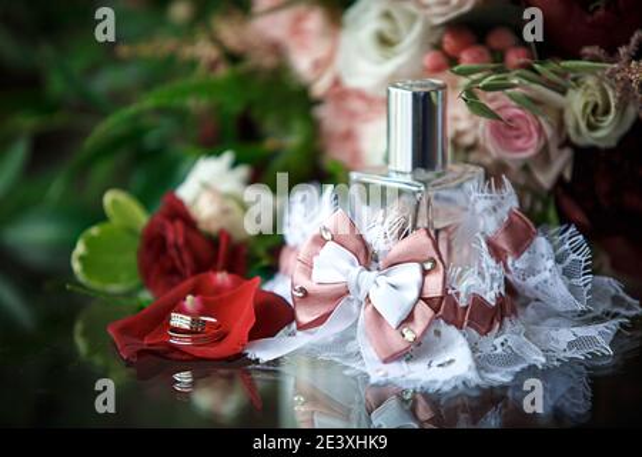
How far is the white satin bow at pixel (371, 283) from me, looking through this camera? A rough figure will do. -> 59 centimeters
How far is the silver bottle cap from me, looking through this camera? A rough figure will do. -> 61 centimeters
How far is the perfume bottle at pixel (414, 174) from me, looking through this camera? A rough figure will do. -> 62 centimeters
How far is the pair of gold rings from me, looking through this camera? A rough figure will do. -> 61 centimeters
Can I get the width of the perfume bottle at pixel (414, 174)? A rough figure will do. -> 5 centimeters
